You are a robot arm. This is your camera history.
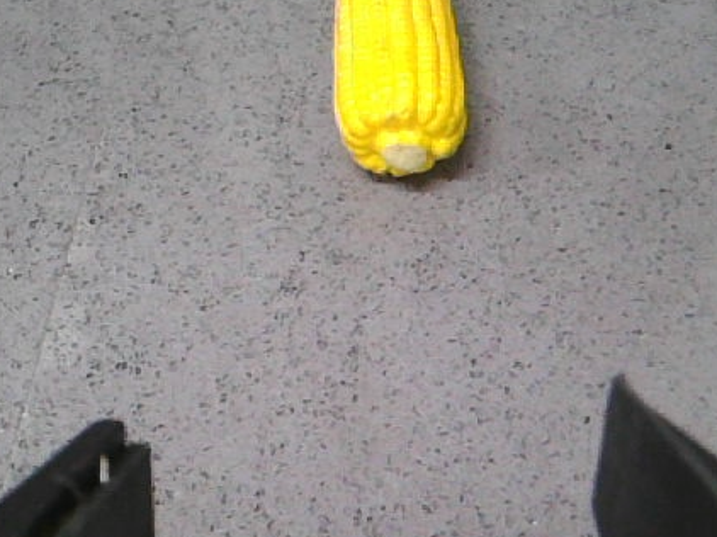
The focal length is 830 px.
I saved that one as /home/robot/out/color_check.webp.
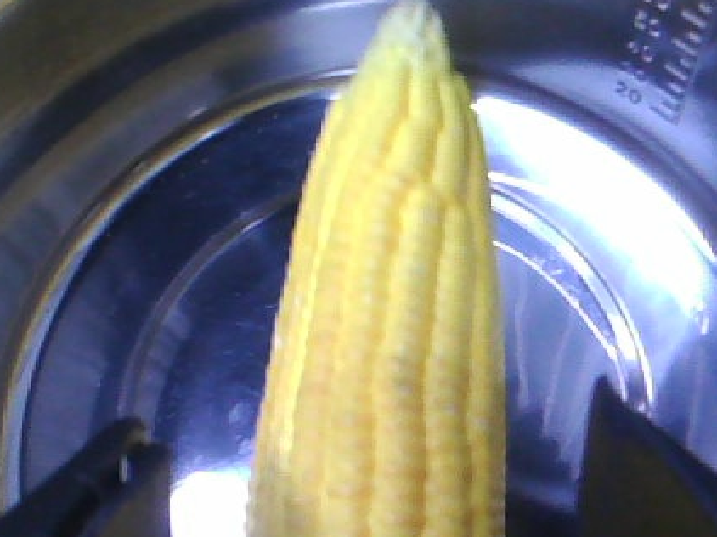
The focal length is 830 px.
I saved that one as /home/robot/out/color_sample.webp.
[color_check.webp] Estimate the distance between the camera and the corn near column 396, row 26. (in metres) ~0.325 meters.
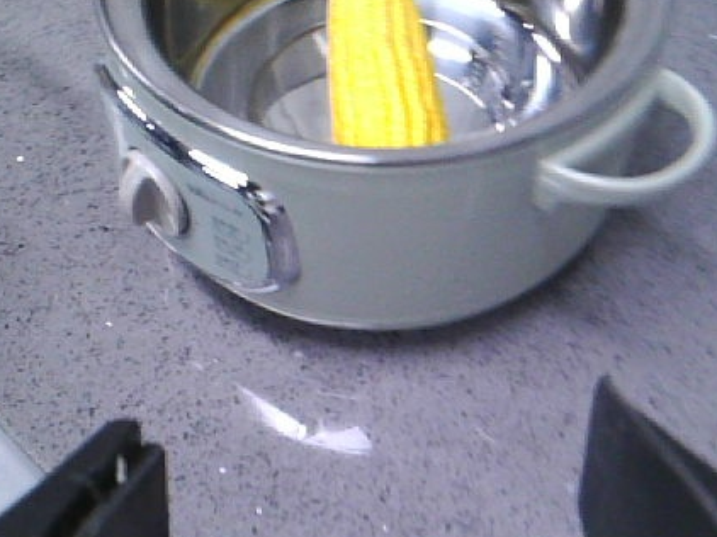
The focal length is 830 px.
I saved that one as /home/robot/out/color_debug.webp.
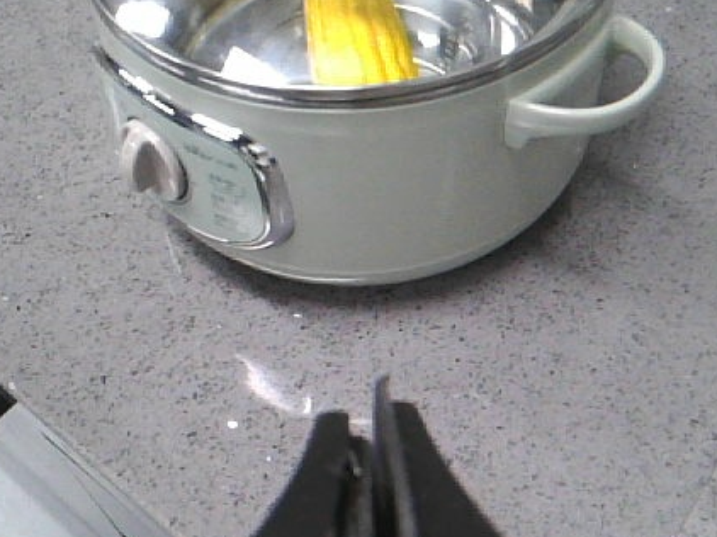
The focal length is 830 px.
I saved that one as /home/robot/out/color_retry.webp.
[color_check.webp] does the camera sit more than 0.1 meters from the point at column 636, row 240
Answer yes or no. Yes.
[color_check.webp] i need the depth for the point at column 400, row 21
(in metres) ~0.327 meters.
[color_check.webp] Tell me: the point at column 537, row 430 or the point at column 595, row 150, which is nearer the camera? The point at column 537, row 430.
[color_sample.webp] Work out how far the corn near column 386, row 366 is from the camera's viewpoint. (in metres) ~0.127 meters.
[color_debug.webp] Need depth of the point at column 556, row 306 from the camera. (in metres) ~0.406 meters.
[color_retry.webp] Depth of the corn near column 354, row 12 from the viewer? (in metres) ~0.405 meters.
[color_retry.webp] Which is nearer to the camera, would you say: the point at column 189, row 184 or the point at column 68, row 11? The point at column 189, row 184.
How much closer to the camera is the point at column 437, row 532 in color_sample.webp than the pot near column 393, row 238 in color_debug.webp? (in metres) 0.190 meters.
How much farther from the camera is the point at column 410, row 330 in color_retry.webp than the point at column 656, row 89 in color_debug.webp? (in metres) 0.089 meters.
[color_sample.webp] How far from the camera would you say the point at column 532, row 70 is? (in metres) ~0.216 meters.
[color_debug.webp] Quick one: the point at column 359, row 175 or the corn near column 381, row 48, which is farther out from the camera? The corn near column 381, row 48.
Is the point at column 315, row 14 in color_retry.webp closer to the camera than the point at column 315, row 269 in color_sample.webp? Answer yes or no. No.
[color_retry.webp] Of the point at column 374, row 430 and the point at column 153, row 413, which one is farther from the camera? The point at column 153, row 413.
